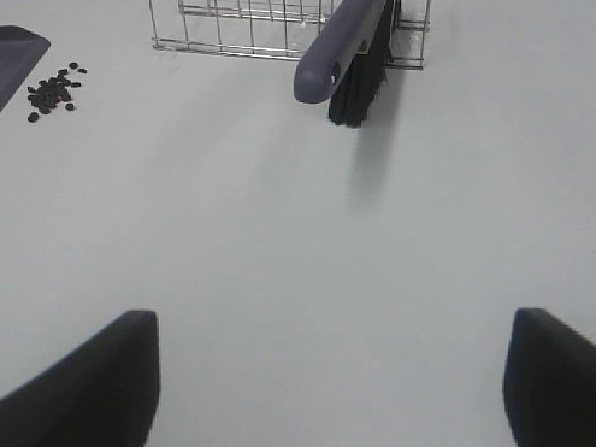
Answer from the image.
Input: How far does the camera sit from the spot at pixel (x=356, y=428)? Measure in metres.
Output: About 0.373 m.
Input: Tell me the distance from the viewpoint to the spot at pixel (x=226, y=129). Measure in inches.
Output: About 22.4 in.
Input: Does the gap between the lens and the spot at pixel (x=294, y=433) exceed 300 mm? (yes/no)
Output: Yes.
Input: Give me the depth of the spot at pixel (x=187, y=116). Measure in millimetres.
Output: About 584 mm.
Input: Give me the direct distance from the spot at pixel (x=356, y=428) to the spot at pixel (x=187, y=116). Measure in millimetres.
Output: About 342 mm.
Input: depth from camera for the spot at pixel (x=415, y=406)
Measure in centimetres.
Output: About 37.9 cm.
